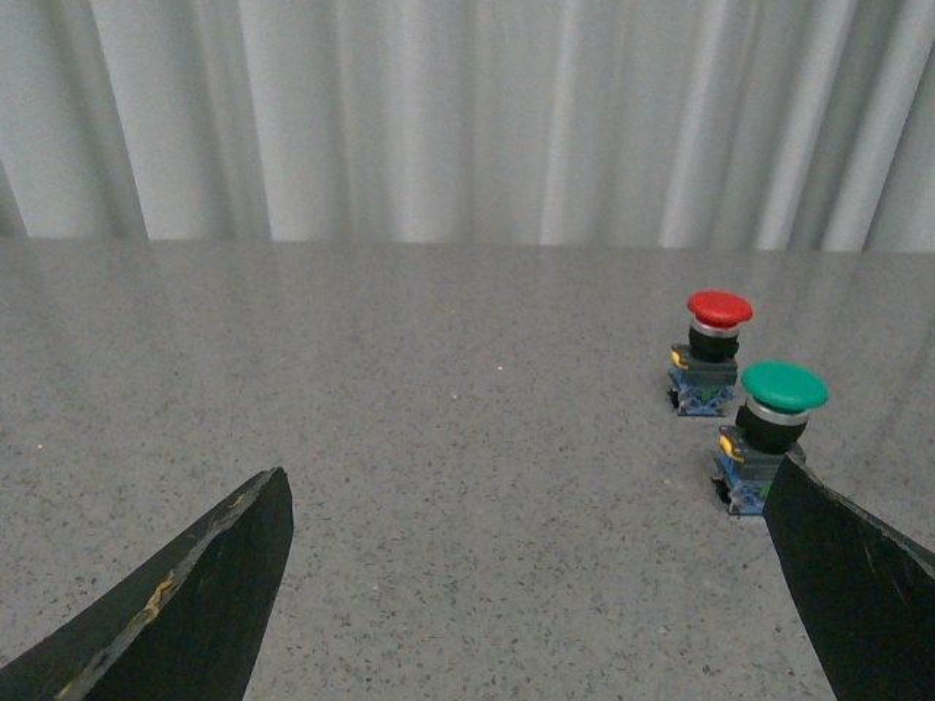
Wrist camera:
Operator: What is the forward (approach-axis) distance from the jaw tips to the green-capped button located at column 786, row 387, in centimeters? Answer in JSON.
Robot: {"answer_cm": 15.3}
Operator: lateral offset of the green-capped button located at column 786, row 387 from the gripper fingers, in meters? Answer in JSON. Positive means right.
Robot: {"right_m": 0.142}
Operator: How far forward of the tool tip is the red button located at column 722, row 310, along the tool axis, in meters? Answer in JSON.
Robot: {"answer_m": 0.238}
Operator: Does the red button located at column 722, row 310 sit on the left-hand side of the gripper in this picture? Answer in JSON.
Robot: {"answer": false}
